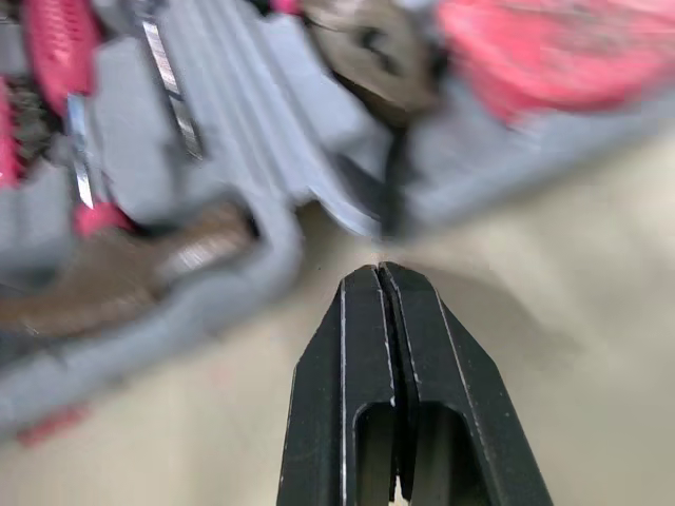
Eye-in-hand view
Determine the distance from pixel (281, 23) to pixel (248, 245). Measure in mm. Answer in JSON. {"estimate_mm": 71}
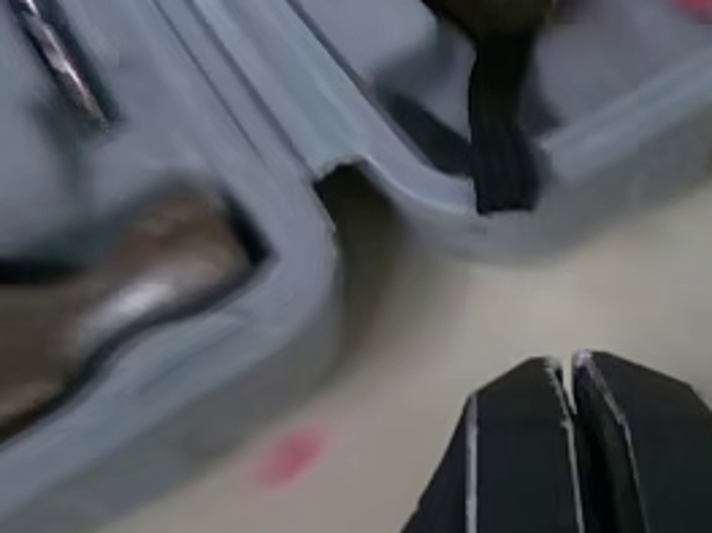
Determine the distance from pixel (261, 239) to pixel (66, 228). Measure in mm. Answer in JSON. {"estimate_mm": 29}
